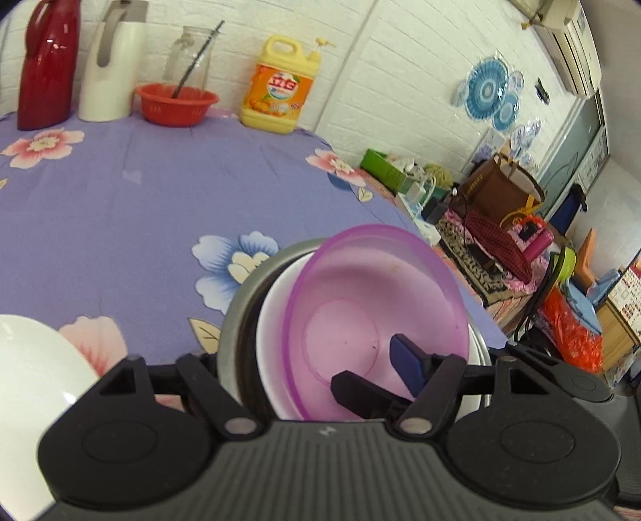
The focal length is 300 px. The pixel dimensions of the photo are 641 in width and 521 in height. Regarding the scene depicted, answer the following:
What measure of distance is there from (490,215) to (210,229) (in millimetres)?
1012

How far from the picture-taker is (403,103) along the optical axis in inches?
34.79

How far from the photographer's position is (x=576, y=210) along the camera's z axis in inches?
83.27

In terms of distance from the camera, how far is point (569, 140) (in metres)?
1.59

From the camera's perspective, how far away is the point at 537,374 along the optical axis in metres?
0.08

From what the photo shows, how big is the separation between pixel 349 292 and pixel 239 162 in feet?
1.26

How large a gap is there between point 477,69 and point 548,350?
3.684 feet

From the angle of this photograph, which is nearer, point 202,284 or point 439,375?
point 439,375

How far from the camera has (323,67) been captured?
686mm

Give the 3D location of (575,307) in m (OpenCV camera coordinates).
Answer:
(0.946, 0.161, 0.857)

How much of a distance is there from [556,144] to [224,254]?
2.29 m

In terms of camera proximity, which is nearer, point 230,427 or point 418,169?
point 230,427

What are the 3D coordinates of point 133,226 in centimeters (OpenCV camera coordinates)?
(-20.2, -4.1, 25.6)

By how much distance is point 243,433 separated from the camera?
0.186ft

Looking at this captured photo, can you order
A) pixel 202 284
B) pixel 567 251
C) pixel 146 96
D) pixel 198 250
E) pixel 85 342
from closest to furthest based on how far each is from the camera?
pixel 85 342 → pixel 202 284 → pixel 198 250 → pixel 146 96 → pixel 567 251

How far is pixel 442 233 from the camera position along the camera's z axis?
0.82 meters

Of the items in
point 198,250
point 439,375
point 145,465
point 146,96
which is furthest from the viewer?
point 146,96

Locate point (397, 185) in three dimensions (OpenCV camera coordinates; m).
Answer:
(0.203, -0.247, 0.874)

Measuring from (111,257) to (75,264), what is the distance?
0.04 meters

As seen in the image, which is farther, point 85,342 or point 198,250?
point 198,250

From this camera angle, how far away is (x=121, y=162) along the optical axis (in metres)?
0.33

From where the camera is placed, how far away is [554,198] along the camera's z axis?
2.14m

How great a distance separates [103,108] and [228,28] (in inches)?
13.48
